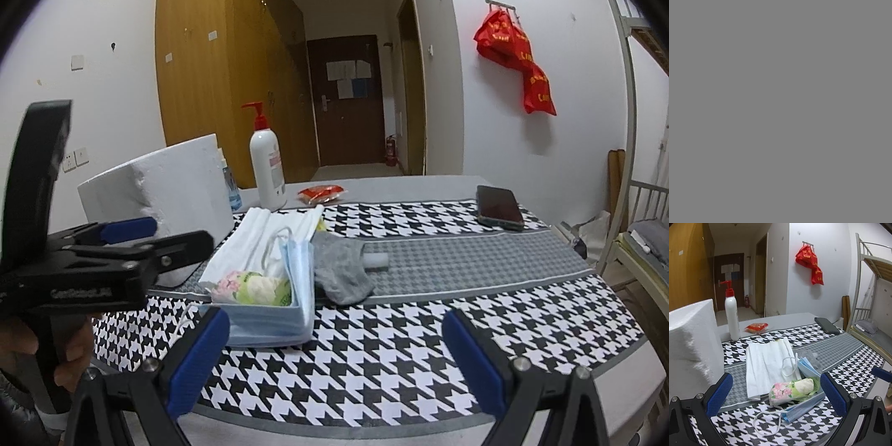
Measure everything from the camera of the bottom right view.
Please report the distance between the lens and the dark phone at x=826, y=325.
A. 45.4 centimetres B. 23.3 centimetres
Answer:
A
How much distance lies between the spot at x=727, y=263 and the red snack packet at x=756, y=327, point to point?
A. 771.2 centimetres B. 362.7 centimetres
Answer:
B
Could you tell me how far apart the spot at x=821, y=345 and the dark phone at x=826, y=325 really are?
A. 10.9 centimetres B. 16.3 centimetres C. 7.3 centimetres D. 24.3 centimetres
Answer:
B
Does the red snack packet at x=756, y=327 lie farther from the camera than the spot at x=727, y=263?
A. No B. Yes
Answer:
A
